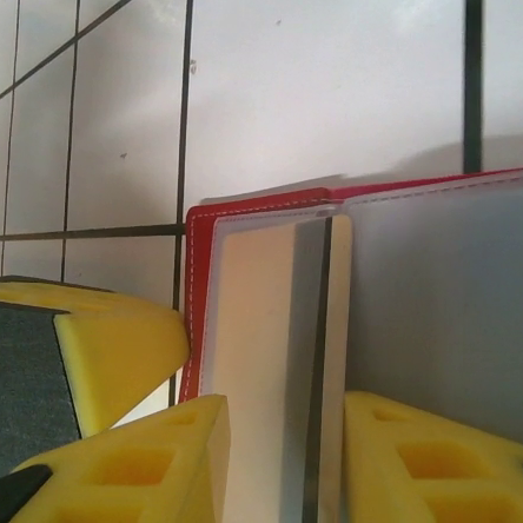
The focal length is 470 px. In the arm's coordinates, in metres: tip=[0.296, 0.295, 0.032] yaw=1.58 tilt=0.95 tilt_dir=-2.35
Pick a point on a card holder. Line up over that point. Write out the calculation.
Card holder: pixel (198, 299)
Spot straight below the gripper: (311, 410)
Offset right in the image ≈ -0.051 m
Offset up in the image ≈ 0.025 m
Image right, in the arm's axes = (cos(yaw), sin(yaw)) = (cos(1.58), sin(1.58)) = (-0.009, 1.000)
Image up, in the arm's axes = (-sin(yaw), cos(yaw)) = (-1.000, -0.009)
Move = offset right × image right + offset up × image up = -0.051 × (-0.009, 1.000) + 0.025 × (-1.000, -0.009) = (-0.025, -0.051) m
Goal = tip + move = (0.296, 0.295) + (-0.025, -0.051) = (0.271, 0.244) m
Distance to move = √((-0.025)² + (-0.051)²) = 0.057 m
Lined up to begin with (within 0.02 m)? 0.057 ≥ 0.02, so no
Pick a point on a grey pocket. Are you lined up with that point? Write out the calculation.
Grey pocket: pixel (487, 311)
Spot straight below the gripper: (311, 410)
Offset right in the image ≈ 0.036 m
Offset up in the image ≈ 0.021 m
Image right, in the arm's axes = (cos(yaw), sin(yaw)) = (cos(1.58), sin(1.58)) = (-0.009, 1.000)
Image up, in the arm's axes = (-sin(yaw), cos(yaw)) = (-1.000, -0.009)
Move = offset right × image right + offset up × image up = 0.036 × (-0.009, 1.000) + 0.021 × (-1.000, -0.009) = (-0.021, 0.036) m
Goal = tip + move = (0.296, 0.295) + (-0.021, 0.036) = (0.275, 0.331) m
Distance to move = √((-0.021)² + 0.036²) = 0.042 m
Lined up (within 0.02 m)? 0.042 ≥ 0.02, so no
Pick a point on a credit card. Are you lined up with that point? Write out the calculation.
Credit card: pixel (257, 311)
Spot straight below the gripper: (311, 410)
Offset right in the image ≈ -0.020 m
Offset up in the image ≈ 0.021 m
Image right, in the arm's axes = (cos(yaw), sin(yaw)) = (cos(1.58), sin(1.58)) = (-0.009, 1.000)
Image up, in the arm's axes = (-sin(yaw), cos(yaw)) = (-1.000, -0.009)
Move = offset right × image right + offset up × image up = -0.020 × (-0.009, 1.000) + 0.021 × (-1.000, -0.009) = (-0.021, -0.020) m
Goal = tip + move = (0.296, 0.295) + (-0.021, -0.020) = (0.275, 0.275) m
Distance to move = √((-0.021)² + (-0.020)²) = 0.029 m
Lined up (within 0.02 m)? 0.029 ≥ 0.02, so no
